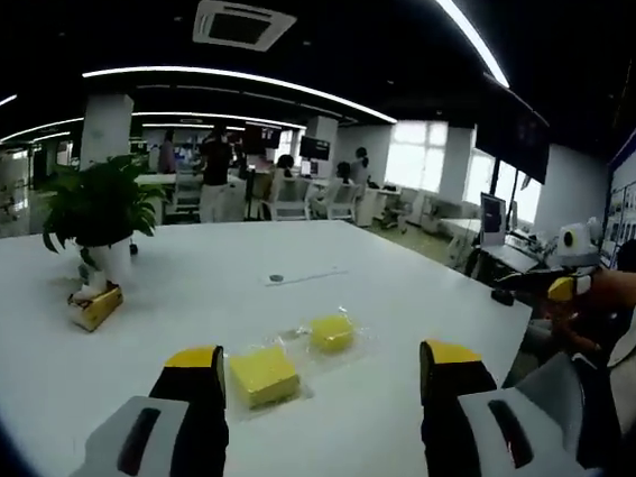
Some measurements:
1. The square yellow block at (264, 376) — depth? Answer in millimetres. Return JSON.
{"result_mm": 289}
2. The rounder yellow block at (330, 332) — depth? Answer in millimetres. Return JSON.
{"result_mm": 414}
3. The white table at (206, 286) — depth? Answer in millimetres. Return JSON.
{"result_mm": 559}
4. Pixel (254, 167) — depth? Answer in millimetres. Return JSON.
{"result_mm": 3397}
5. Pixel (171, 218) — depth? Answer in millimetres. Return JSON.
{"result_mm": 2808}
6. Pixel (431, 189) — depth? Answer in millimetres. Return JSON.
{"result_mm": 5026}
